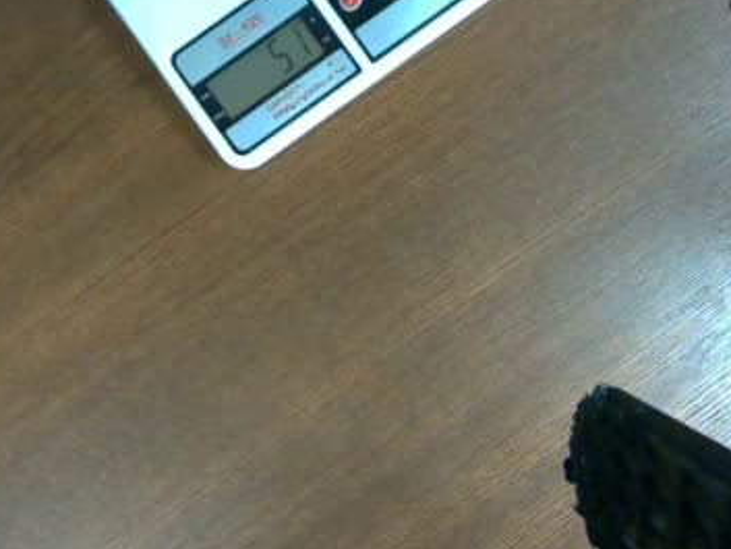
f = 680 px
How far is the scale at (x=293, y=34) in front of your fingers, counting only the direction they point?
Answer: 23.1 cm forward.
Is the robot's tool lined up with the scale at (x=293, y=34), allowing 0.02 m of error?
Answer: Yes
